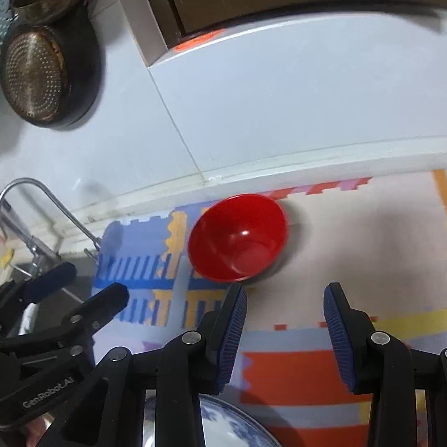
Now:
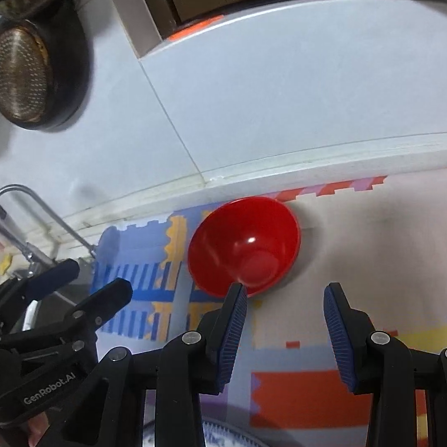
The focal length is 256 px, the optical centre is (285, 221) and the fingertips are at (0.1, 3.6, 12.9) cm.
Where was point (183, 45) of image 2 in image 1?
[188, 56]
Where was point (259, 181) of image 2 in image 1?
[254, 181]
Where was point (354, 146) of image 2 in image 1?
[342, 149]
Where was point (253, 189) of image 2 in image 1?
[248, 188]
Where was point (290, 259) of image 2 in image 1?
[280, 250]
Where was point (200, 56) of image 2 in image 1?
[203, 67]
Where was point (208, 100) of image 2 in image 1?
[210, 107]
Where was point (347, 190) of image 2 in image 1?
[334, 189]
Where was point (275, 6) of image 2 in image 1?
[271, 22]
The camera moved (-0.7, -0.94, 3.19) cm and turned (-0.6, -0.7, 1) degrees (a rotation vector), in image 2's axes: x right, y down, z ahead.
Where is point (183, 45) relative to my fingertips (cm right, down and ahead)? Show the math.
Match in image 1: (188, 56)
Lens distortion: too large to triangulate
Estimated depth ≈ 20.6 cm
Right of the camera ≈ -10.6 cm
Down from the camera ≈ -18.4 cm
From the fingertips = (right, down, depth) - fingertips = (-10.6, -18.4, 20.6) - (0.1, 3.6, 12.9) = (-10.7, -22.0, 7.7) cm
Would closing now pinch that exact spot? no
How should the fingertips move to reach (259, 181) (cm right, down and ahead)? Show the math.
Match in image 1: (254, 181)
Lens distortion: small
Corrected for the turn = (254, 181) rotated by (0.6, 0.7, -1) degrees = (256, 179)
Shift in x = 256 - 259 = -3 px, too small to triangulate
Estimated depth ≈ 34.5 cm
Right of the camera = (x - centre x) × depth / focal length = (259 - 285) × 34.5 / 256 = -3.5 cm
Down from the camera = (y - centre y) × depth / focal length = (181 - 221) × 34.5 / 256 = -5.4 cm
From the fingertips = (right, down, depth) - fingertips = (-3.5, -5.4, 34.5) - (0.1, 3.6, 12.9) = (-3.6, -9.0, 21.6) cm
Would closing now pinch that exact spot? no
